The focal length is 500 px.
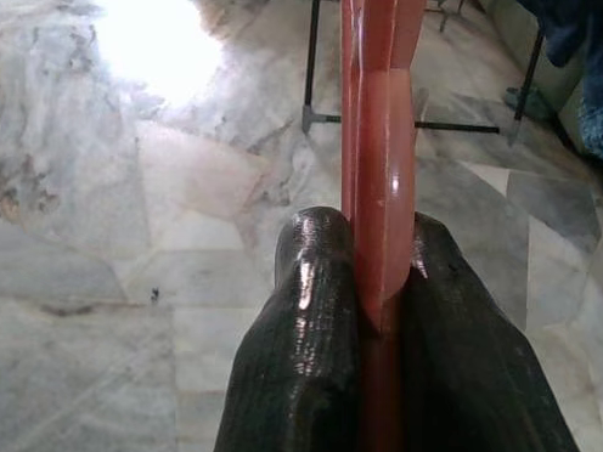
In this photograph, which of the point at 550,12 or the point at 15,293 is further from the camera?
the point at 15,293

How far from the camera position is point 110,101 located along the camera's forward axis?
119.0 centimetres

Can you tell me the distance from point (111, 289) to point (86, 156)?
34.6 cm

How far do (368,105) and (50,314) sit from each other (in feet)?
2.935

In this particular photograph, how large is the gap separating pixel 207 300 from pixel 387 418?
2.750 ft

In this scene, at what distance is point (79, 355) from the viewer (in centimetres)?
80.2

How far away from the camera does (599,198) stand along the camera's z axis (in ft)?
3.842

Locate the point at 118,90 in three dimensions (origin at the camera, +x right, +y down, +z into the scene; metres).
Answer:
(-0.444, -0.331, 1.221)

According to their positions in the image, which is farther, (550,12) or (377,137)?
(550,12)

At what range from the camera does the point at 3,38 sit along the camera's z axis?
51.51 inches

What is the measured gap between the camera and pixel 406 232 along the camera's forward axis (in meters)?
0.067

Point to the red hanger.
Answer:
(382,188)

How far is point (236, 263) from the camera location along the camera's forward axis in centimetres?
93.2

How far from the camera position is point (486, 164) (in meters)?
1.199

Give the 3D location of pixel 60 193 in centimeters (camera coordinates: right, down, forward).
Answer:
(-47.0, -6.3, 99.2)

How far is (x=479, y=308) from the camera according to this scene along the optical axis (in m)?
0.061

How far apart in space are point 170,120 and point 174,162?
0.471 feet
